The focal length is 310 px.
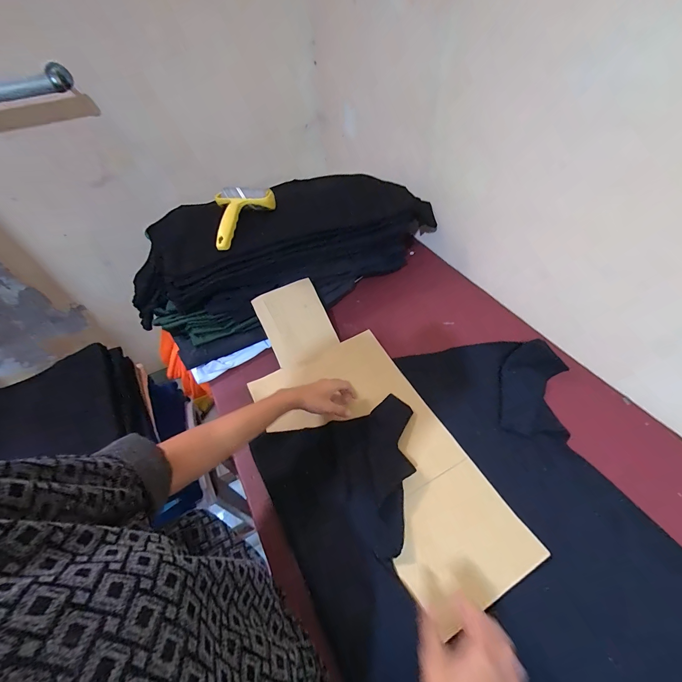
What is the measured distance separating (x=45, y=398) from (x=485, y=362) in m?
0.912

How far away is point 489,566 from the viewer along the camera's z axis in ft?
1.335

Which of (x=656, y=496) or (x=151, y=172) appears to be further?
(x=151, y=172)

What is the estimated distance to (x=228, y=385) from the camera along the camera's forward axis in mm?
623

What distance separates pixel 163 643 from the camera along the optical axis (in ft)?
0.571

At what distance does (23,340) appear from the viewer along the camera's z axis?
1128mm

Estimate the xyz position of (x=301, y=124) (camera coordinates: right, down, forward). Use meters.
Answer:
(-0.131, -0.724, 1.037)

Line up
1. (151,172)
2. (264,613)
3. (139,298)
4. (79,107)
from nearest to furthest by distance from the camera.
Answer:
(264,613)
(139,298)
(79,107)
(151,172)

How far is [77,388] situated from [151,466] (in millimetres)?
528

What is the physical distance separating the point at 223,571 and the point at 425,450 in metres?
0.347

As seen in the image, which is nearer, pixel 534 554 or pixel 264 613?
pixel 264 613

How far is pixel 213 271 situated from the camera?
57.8cm

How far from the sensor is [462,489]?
1.551 feet

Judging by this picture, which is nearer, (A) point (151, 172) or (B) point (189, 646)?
(B) point (189, 646)

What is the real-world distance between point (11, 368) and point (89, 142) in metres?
0.908

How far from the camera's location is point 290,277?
62.3 centimetres

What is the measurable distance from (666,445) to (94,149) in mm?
1446

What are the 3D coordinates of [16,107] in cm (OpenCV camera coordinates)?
(-78.0, -56.2, 74.6)

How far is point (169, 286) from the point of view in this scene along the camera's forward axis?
0.609 metres

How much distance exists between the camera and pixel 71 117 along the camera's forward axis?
80.4cm

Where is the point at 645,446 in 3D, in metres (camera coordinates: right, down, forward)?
(0.480, 0.167, 0.489)

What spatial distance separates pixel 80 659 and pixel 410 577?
1.200 ft

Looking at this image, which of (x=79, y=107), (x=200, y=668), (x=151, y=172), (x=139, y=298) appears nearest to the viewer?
(x=200, y=668)
